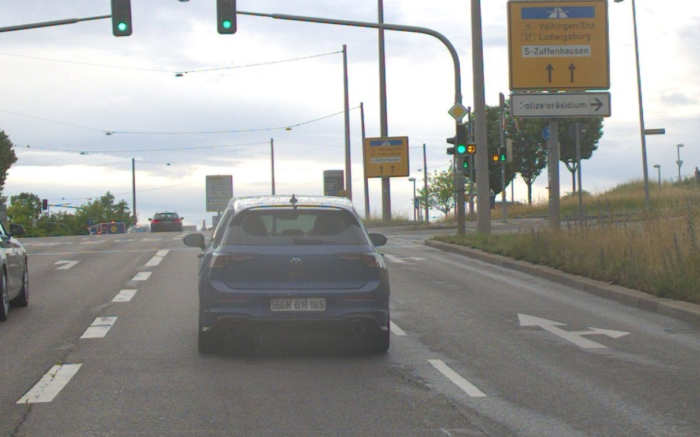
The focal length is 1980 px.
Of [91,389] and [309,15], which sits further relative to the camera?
[309,15]

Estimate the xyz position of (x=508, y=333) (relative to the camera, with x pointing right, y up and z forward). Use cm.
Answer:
(163, -117, 2037)

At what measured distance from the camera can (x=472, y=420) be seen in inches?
512

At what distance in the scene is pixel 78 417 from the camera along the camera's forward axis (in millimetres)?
13219

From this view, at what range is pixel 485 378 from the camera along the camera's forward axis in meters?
16.1

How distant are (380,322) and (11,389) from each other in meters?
3.32

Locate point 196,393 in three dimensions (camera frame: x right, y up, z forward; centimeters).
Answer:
(-113, -129, 1460)

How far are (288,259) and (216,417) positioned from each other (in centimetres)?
381

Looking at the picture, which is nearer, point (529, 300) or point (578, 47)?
point (529, 300)

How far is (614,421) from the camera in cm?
1284

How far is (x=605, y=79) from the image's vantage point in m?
39.1

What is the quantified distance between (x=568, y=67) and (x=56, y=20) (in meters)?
19.0

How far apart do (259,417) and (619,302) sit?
12.2 m

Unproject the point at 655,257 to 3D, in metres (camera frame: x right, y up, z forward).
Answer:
(4.19, -0.53, 27.15)

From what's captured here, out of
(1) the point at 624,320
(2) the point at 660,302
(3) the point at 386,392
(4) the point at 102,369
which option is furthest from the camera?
(2) the point at 660,302

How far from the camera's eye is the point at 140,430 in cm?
1246

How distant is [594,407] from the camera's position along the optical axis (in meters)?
13.8

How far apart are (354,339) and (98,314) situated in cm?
688

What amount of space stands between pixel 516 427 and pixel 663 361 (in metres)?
4.99

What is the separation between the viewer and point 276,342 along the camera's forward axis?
16.9 m

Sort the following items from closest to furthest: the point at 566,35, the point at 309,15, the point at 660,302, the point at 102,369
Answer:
the point at 102,369 → the point at 660,302 → the point at 566,35 → the point at 309,15

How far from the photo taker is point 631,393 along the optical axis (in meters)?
14.5
